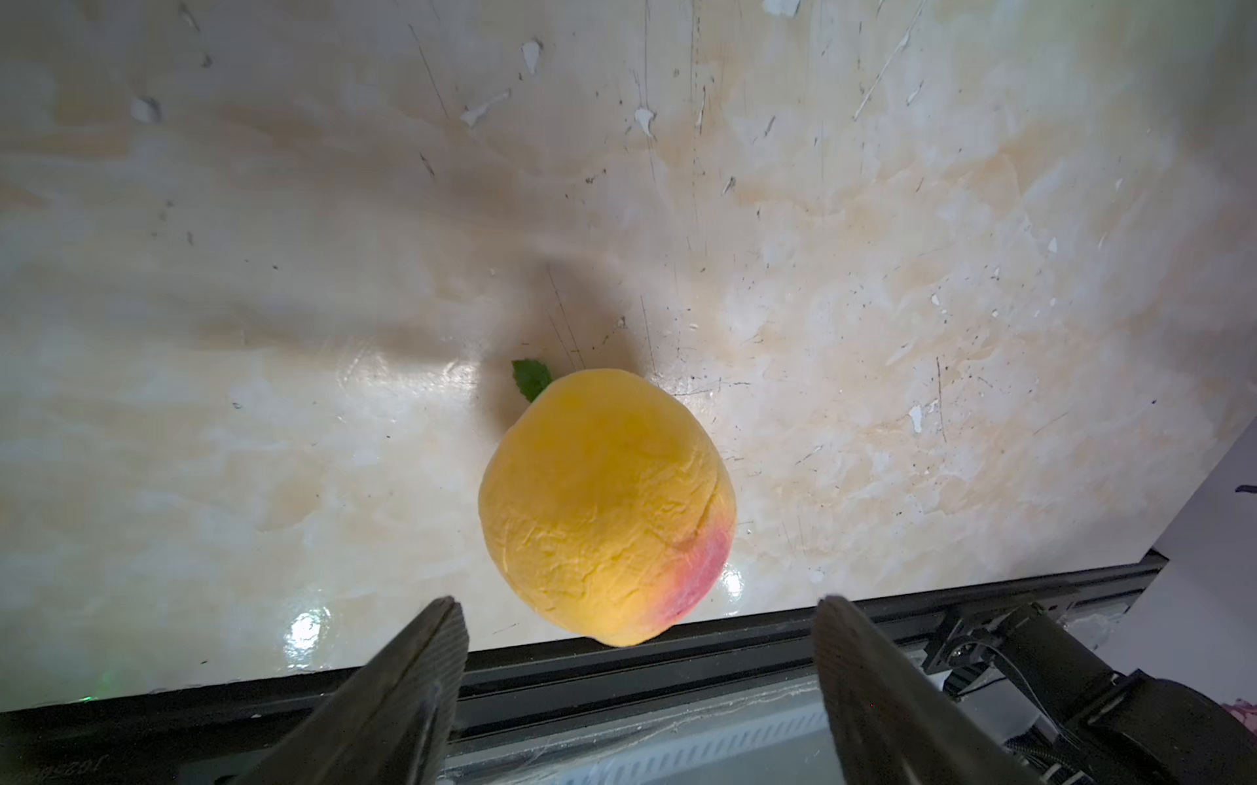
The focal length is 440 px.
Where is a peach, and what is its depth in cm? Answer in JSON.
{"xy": [605, 507], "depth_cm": 10.6}
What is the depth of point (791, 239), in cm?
17.2
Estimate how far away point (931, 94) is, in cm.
16.7
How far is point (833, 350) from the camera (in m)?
0.203
